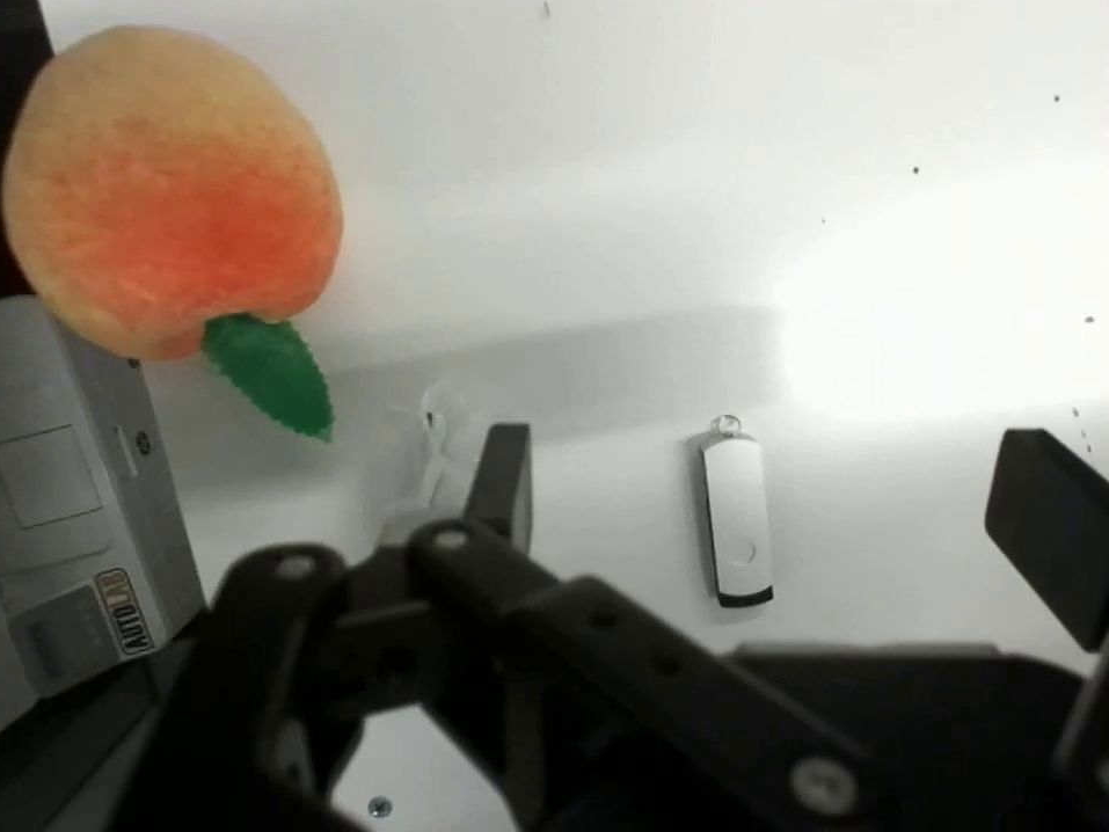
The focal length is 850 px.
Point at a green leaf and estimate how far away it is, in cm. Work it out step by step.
Pixel: (269, 373)
Edges: (250, 400), (305, 344)
Size in pixels = sqrt((305 - 250)^2 + (400 - 344)^2) = 78 px
Physical size: about 2.0 cm
Depth = focal length * physical size / size in pixels = 850 * 2.0 / 78 = 21.8 cm
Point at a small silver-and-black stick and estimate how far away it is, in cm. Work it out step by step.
Pixel: (739, 526)
Edges: (725, 416), (745, 606)
Size in pixels = sqrt((745 - 725)^2 + (606 - 416)^2) = 191 px
Physical size: about 6.1 cm
Depth = focal length * physical size / size in pixels = 850 * 6.1 / 191 = 27.1 cm
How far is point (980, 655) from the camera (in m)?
0.096
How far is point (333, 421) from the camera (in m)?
0.239
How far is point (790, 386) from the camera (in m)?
0.261
